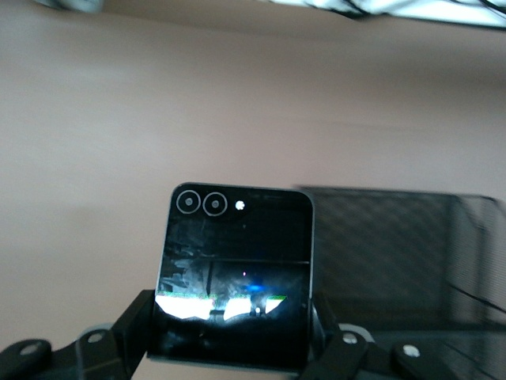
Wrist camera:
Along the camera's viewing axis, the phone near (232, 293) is 14.2 centimetres out.
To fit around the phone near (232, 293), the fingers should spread 7.1 centimetres.
